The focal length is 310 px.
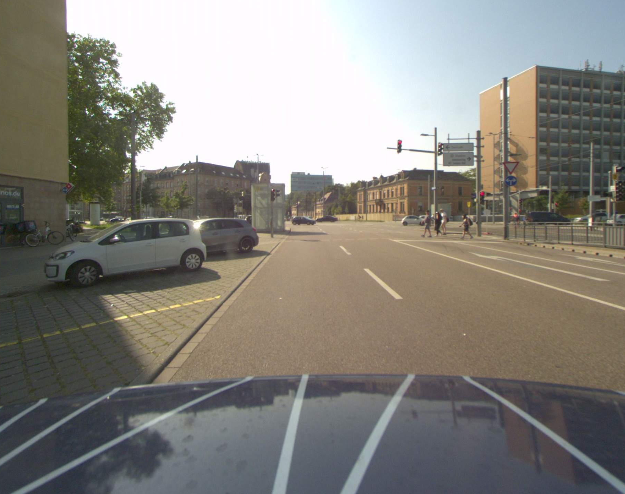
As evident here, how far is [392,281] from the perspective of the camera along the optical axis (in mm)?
7595

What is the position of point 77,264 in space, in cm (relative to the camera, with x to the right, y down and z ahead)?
(-507, 36, 671)

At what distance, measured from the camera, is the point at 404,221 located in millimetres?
45210

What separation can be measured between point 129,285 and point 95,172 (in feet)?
70.9

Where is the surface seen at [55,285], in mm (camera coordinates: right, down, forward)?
(-5363, 784, 6530)

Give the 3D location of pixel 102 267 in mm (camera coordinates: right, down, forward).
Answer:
(-4736, 435, 7019)

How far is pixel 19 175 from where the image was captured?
13.9m

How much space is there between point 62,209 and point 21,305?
44.6 feet

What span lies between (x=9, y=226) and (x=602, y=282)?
21419mm

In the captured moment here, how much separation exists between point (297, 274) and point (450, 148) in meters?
16.5

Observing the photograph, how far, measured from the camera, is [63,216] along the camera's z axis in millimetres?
16759

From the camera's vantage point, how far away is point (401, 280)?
24.7 ft

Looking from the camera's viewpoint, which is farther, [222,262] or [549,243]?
[549,243]

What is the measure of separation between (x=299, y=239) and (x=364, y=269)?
34.8 feet

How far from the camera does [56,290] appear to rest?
6.60 m

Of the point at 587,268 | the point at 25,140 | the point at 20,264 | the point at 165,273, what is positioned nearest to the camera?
the point at 165,273

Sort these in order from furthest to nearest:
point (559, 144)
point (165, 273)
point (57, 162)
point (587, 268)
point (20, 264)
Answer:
point (559, 144), point (57, 162), point (20, 264), point (587, 268), point (165, 273)

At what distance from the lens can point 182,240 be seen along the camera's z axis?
8.25 meters

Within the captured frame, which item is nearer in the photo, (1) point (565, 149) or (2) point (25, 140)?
(2) point (25, 140)

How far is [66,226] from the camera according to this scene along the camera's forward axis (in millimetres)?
17306

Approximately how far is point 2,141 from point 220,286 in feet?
45.4

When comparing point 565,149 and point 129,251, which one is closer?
point 129,251

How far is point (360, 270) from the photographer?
9003 millimetres
